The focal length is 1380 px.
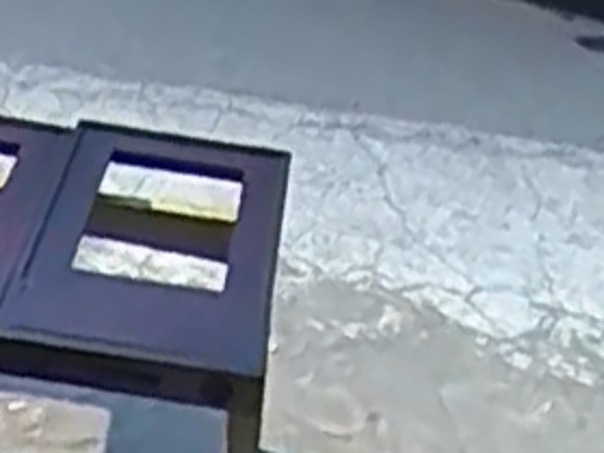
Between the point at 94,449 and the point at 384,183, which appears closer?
the point at 94,449

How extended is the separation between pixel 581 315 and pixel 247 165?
80.8 centimetres

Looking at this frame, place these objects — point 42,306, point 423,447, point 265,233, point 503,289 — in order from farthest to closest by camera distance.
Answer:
point 503,289 > point 423,447 > point 265,233 > point 42,306

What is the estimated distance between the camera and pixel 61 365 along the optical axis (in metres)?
1.478

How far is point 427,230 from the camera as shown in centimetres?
259.1

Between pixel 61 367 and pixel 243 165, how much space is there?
1.604 ft

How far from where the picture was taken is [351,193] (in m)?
2.576

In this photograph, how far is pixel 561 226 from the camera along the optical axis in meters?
2.532

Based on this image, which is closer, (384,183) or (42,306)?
(42,306)

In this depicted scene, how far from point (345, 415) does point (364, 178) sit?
70.6 centimetres

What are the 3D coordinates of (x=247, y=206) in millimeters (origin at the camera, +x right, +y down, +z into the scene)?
(-71, -25, 1802)

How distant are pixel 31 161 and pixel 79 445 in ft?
1.402

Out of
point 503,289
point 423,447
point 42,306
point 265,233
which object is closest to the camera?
point 42,306

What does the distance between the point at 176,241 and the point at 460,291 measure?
753mm

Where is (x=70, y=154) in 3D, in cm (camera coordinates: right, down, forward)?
(-31.4, -9.7, 185.7)

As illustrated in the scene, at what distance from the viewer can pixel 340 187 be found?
2.602 m

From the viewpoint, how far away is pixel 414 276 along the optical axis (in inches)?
98.51

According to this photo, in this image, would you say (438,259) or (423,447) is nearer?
(423,447)

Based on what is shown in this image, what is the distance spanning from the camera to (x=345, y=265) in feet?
7.955

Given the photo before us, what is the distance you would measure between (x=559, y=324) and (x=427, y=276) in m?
0.242

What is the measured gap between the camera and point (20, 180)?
1799 mm

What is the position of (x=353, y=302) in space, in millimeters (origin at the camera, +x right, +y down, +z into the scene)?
(87, 127, 2334)

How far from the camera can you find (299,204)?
248.9 cm
